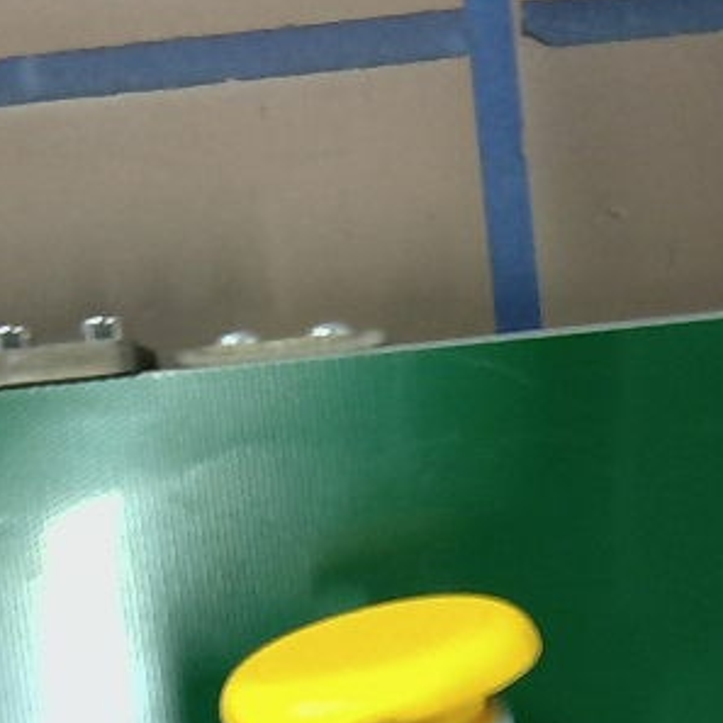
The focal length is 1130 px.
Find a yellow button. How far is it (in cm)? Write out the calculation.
Pixel: (385, 685)
Endpoints: (223, 715), (536, 656)
Size in pixels = √((536 - 223)² + (715 - 656)²) = 319 px
Real size ≈ 4.2 cm
Depth = focal length · real size / size in pixels = 1130 · 4.2 / 319 = 14.9 cm
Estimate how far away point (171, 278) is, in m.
0.24
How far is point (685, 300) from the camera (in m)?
0.24
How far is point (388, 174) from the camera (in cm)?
24.1
